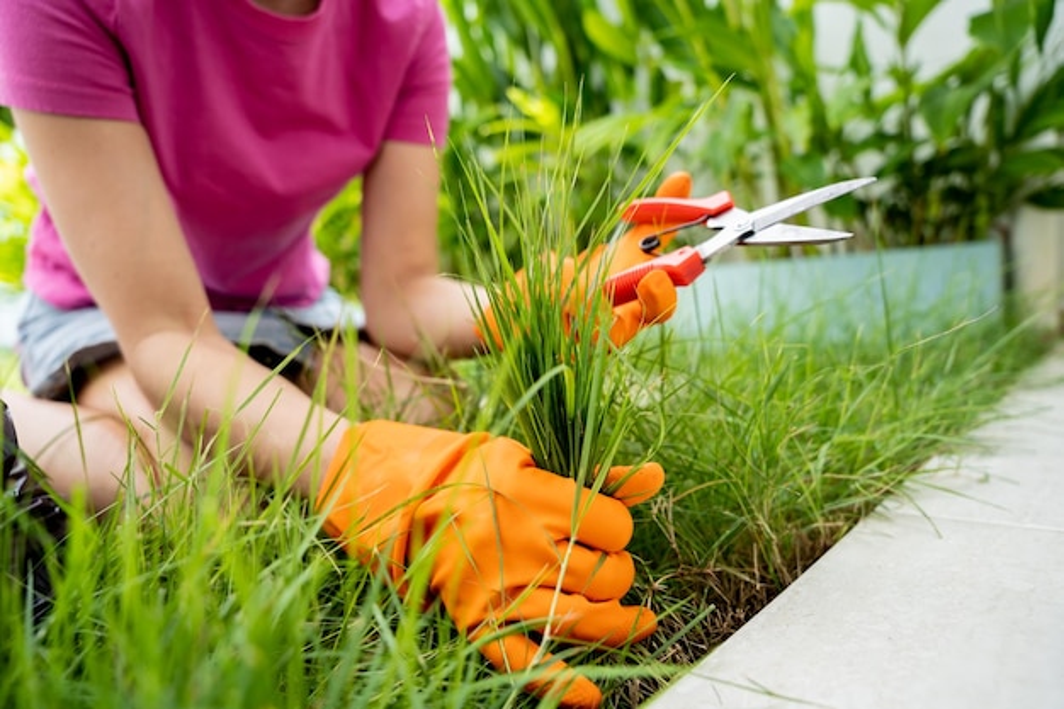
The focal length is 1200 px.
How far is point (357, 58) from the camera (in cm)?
112.3
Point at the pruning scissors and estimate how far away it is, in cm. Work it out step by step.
Pixel: (724, 232)
Opposite edges: (605, 283), (874, 181)
Span in pixels = √((874 - 605)² + (283 - 181)²) = 288 px
Physical span ≈ 20.0 cm
Depth = focal length · physical span / span in pixels = 1200 · 20.0 / 288 = 83.3 cm
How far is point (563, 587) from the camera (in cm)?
73.0
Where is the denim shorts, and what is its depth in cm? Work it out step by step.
Pixel: (97, 340)
Opposite edges: (16, 347), (362, 323)
Span in pixels = √((362 - 16)² + (347 - 323)²) = 347 px
Physical span ≈ 32.5 cm
Depth = focal length · physical span / span in pixels = 1200 · 32.5 / 347 = 112.4 cm
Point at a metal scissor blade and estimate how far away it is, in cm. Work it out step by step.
Pixel: (803, 203)
Opposite edges: (750, 223), (874, 177)
Span in pixels = √((874 - 750)² + (223 - 177)²) = 132 px
Physical span ≈ 9.1 cm
Depth = focal length · physical span / span in pixels = 1200 · 9.1 / 132 = 82.7 cm
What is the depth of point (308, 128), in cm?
111.7
